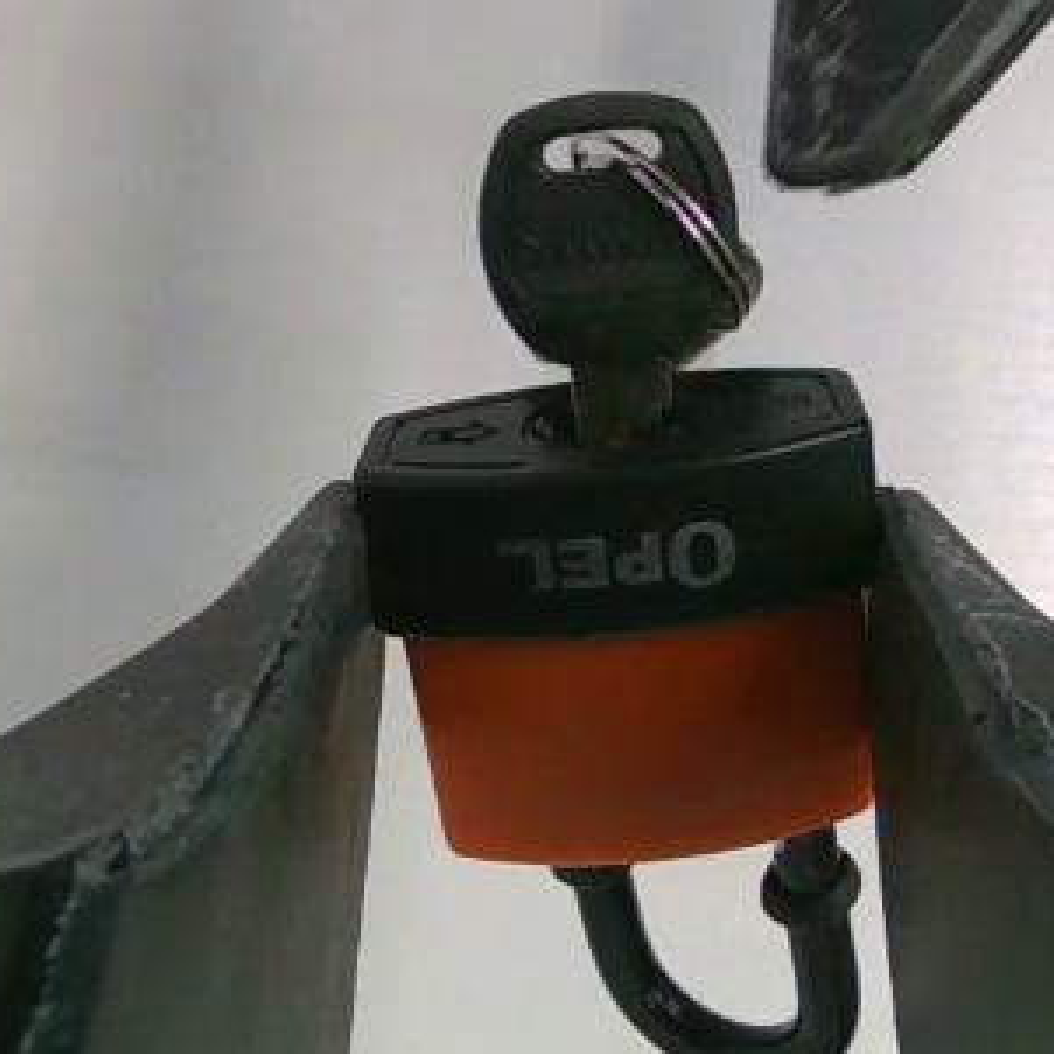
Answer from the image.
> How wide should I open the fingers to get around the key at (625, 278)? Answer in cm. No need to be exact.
2 cm wide.
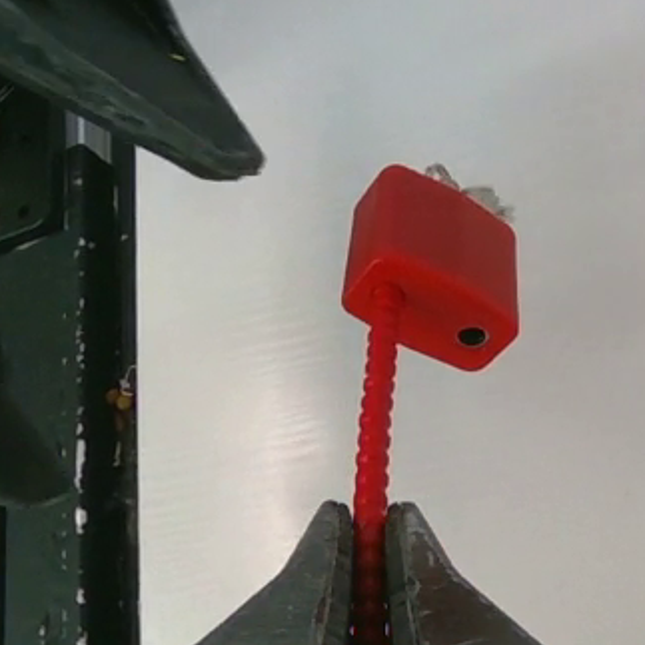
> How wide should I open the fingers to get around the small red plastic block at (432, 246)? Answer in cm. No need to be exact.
3 cm wide.
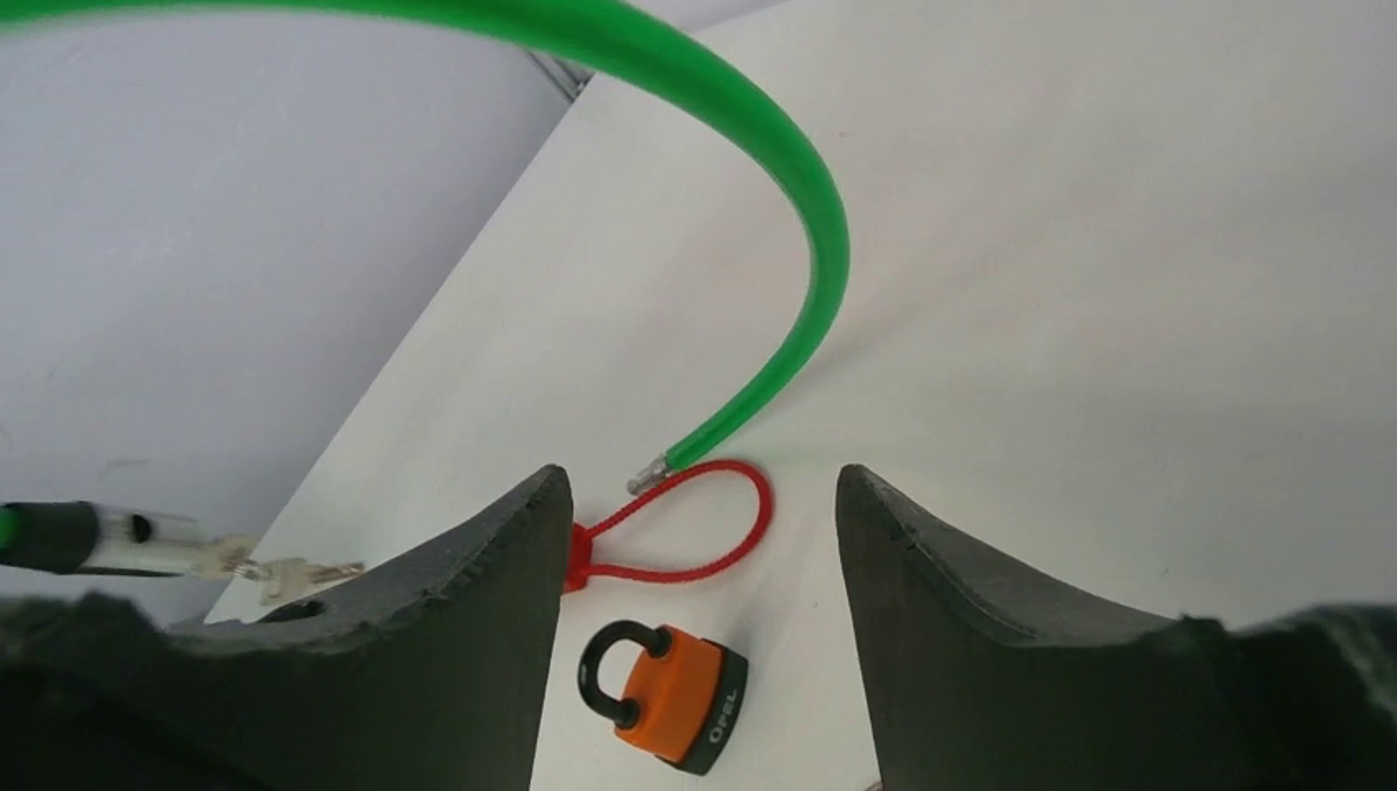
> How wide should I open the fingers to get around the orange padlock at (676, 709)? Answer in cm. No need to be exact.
4 cm wide.
